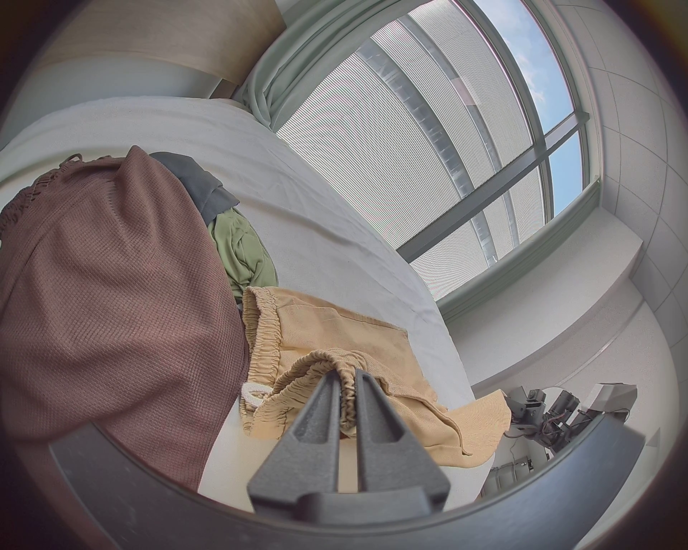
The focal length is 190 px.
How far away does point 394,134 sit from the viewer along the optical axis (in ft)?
3.11

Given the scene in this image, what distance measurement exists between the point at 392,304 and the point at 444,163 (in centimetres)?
115.2

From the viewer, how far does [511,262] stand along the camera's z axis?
1.45 meters

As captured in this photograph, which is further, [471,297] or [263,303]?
[471,297]

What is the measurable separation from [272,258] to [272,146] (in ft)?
2.08

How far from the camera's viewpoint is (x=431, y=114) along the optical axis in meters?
0.86

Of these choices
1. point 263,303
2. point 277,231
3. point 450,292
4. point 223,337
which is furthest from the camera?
point 450,292

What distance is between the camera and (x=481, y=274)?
1595 mm

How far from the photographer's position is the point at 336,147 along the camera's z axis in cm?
98.3

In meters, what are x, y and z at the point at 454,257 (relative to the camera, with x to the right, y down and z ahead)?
(1.013, -0.161, 1.536)

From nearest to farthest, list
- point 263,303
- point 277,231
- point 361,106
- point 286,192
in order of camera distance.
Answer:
point 263,303 < point 277,231 < point 286,192 < point 361,106

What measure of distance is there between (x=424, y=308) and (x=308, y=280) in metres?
0.83

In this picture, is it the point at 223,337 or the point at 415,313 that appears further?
the point at 415,313

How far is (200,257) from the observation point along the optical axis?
0.15 meters

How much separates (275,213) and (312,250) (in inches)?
4.55

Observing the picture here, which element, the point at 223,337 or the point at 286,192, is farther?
the point at 286,192

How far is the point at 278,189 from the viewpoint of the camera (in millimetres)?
458

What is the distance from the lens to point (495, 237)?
4.643 ft

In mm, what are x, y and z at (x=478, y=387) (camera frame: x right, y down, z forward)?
(1490, 1234, 1559)

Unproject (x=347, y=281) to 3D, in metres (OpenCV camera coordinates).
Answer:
(0.009, 0.015, 0.456)

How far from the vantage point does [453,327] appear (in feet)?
6.28

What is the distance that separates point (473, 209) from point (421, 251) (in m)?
0.54

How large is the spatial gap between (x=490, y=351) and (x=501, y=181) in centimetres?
161.7
